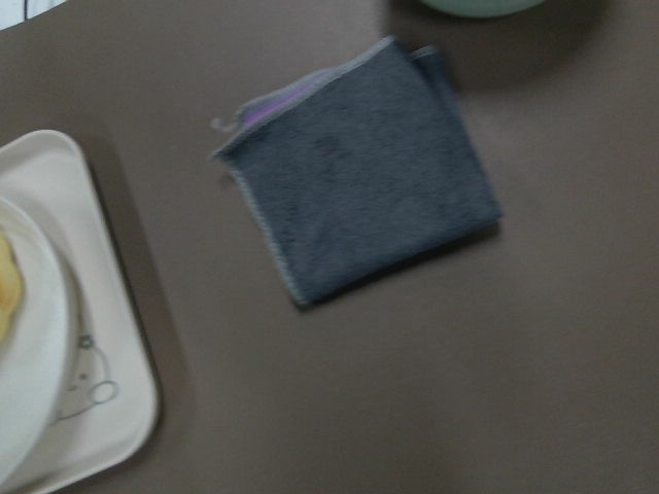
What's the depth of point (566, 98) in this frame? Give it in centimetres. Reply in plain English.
The depth of point (566, 98) is 27.1 centimetres.
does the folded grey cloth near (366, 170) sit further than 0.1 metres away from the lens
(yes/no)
yes
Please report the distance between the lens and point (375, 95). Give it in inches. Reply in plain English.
Point (375, 95) lies at roughly 11.1 inches from the camera.
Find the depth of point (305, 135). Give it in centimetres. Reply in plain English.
From the viewpoint of this photo, point (305, 135) is 29.1 centimetres away.
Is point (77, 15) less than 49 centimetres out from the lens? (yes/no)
yes
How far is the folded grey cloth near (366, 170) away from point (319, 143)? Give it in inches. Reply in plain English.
Between the folded grey cloth near (366, 170) and point (319, 143), the distance is 1.3 inches.
